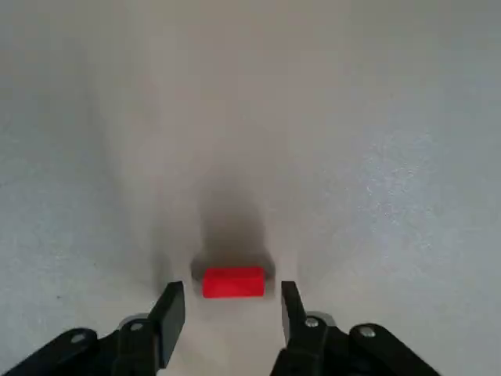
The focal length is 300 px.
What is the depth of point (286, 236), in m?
0.163
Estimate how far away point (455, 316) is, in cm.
17.3
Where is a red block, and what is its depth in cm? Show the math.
Position in the image: (223, 282)
Edges: (202, 283), (263, 281)
Apparent size = sqrt((263 - 202)**2 + (283 - 281)**2) = 61 px
Real size ~ 3.1 cm
Depth = focal length * real size / apparent size = 300 * 3.1 / 61 = 15.2 cm
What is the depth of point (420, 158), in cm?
15.7
